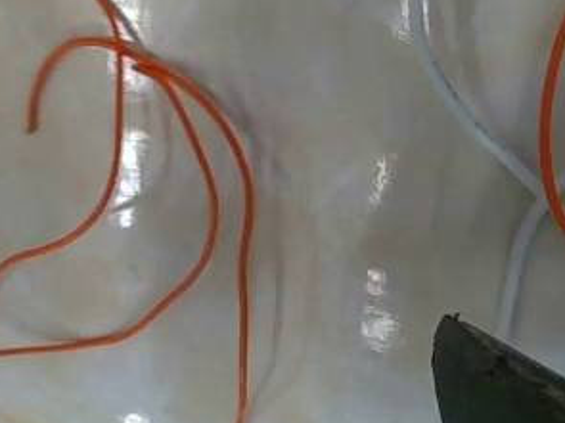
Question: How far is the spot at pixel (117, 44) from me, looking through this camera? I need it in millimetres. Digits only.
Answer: 175

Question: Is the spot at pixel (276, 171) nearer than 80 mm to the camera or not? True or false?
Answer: False

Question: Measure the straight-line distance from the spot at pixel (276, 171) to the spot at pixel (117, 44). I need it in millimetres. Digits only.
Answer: 48

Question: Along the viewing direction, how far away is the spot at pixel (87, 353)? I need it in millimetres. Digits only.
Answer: 205

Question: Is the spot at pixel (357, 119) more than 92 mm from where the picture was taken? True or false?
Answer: True

